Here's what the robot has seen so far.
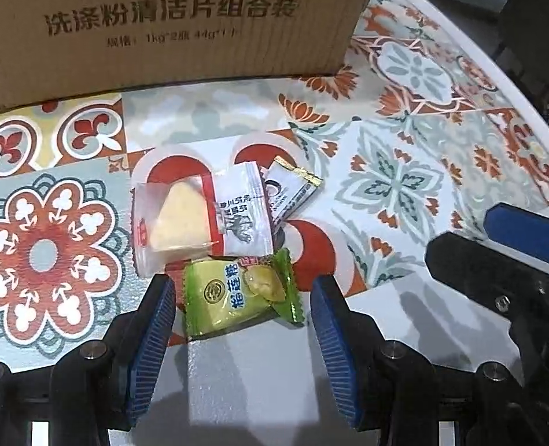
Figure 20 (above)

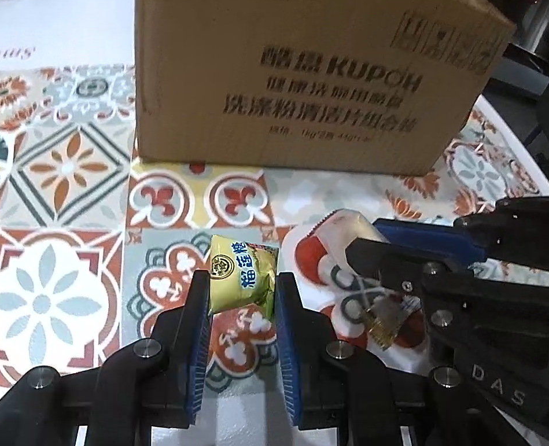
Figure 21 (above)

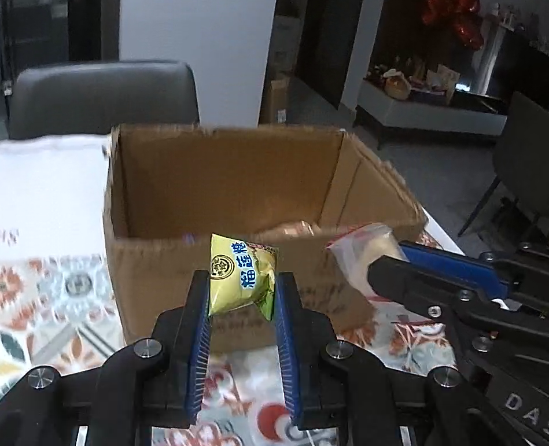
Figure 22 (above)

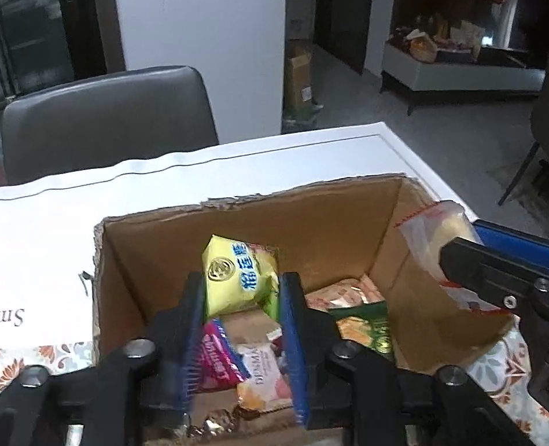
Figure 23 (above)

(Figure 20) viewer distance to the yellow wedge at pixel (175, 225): 14.0 cm
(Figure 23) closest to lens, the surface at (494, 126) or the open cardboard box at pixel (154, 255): The open cardboard box at pixel (154, 255)
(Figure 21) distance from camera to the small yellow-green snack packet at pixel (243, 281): 11.3 cm
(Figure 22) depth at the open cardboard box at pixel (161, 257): 19.6 cm
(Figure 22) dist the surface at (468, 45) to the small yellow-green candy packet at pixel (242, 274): 273.5 cm
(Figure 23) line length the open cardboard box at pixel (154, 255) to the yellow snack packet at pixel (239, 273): 15.4 cm
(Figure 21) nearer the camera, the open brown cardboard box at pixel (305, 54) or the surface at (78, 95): The open brown cardboard box at pixel (305, 54)
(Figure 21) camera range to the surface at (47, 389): 6.1 cm
